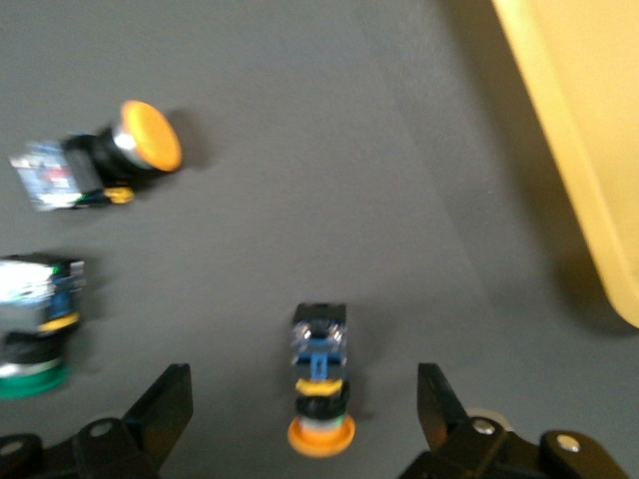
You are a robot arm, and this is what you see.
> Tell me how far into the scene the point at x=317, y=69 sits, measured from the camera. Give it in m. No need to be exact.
0.22 m
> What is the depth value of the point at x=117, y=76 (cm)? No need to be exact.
22 cm
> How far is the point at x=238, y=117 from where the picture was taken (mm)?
222 mm
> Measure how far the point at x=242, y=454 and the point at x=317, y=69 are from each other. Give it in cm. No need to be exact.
25 cm
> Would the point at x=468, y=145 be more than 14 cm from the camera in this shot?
yes
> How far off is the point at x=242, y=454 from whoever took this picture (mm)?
254 mm
